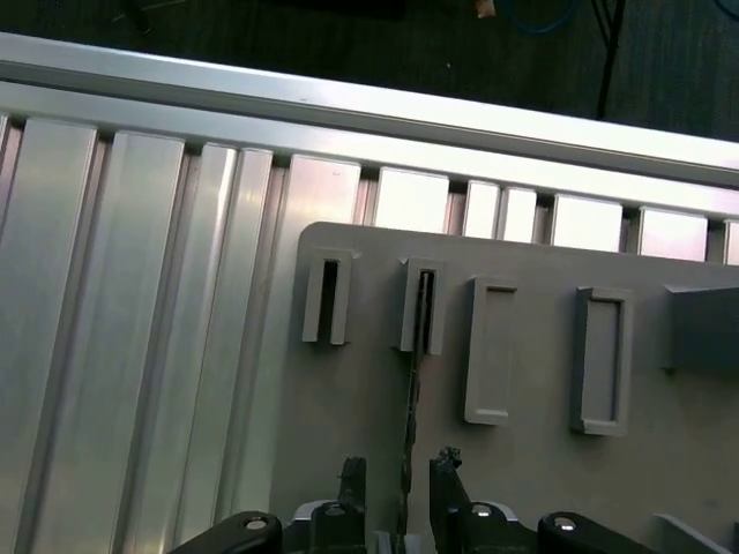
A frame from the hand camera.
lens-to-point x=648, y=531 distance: 7.4 inches
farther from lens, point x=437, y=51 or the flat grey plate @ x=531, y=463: Point x=437, y=51
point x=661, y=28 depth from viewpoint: 43.6 inches
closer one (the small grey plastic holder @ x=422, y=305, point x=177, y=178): The small grey plastic holder @ x=422, y=305
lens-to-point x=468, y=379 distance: 7.0 inches
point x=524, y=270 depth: 7.6 inches
